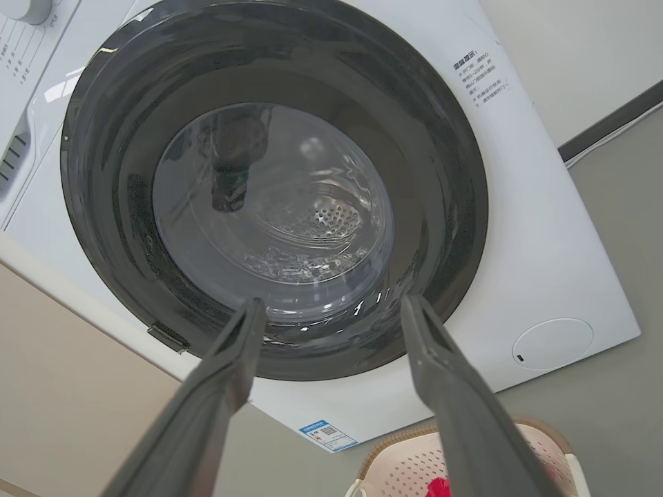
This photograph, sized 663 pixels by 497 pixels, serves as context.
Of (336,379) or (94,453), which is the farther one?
(94,453)

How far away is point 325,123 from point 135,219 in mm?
274

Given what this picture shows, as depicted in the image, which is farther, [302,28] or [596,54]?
[596,54]

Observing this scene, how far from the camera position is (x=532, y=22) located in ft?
2.74

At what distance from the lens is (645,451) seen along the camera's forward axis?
0.38 metres

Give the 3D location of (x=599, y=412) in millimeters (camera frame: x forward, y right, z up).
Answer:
(449, 376, -229)

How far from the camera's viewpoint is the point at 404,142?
35.6cm

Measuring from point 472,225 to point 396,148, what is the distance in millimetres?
122

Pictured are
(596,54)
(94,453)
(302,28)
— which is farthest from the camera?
(94,453)

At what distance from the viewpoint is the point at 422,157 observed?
1.181 ft

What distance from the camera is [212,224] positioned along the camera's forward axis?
1.553 feet

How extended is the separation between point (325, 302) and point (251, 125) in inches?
10.03

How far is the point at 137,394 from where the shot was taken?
1.41m

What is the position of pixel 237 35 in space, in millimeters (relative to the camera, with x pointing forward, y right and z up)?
(320, -86, 193)

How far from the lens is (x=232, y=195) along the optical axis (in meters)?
0.45

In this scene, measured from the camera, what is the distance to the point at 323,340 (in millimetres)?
491

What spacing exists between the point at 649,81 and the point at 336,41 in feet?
3.37

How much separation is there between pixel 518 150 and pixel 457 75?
0.10m

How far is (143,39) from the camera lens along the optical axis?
32.4 cm

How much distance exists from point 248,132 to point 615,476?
1.986 feet

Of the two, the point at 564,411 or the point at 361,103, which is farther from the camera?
the point at 564,411

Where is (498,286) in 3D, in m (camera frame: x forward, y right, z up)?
(0.452, 0.225, -0.052)

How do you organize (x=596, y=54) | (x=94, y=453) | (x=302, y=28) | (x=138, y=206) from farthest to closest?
1. (x=94, y=453)
2. (x=596, y=54)
3. (x=138, y=206)
4. (x=302, y=28)
